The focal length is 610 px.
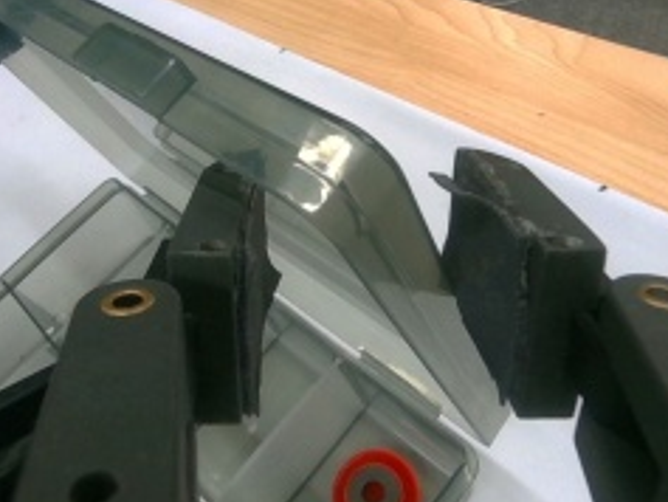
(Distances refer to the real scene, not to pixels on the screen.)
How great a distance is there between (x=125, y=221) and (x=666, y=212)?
227 mm

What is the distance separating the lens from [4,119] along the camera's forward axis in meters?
0.393

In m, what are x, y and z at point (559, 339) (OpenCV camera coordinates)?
(0.029, 0.011, 0.080)

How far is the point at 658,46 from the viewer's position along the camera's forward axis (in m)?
1.178

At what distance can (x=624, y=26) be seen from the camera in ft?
4.029

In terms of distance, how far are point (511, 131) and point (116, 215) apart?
0.646 feet

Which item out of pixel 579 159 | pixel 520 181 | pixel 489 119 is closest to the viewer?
pixel 520 181

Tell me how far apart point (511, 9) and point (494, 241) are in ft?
4.630

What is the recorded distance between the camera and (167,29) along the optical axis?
402mm

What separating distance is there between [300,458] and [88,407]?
0.538 ft

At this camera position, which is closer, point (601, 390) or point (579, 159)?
point (601, 390)

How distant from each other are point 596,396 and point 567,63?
0.954 feet

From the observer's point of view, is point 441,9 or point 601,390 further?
point 441,9

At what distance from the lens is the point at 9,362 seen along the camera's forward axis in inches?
10.46

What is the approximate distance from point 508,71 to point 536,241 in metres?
0.283

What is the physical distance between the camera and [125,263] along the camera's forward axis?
280 millimetres

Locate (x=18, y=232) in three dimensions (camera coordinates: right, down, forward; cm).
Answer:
(-17.5, -1.0, 33.2)

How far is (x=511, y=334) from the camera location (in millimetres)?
83

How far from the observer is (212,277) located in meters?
0.074

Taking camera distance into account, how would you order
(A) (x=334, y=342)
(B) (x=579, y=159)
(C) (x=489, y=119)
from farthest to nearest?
(C) (x=489, y=119), (B) (x=579, y=159), (A) (x=334, y=342)

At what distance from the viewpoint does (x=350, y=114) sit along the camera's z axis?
0.316 meters

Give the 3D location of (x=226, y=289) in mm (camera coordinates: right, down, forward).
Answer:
(-13, 5, 74)

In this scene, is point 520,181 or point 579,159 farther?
point 579,159
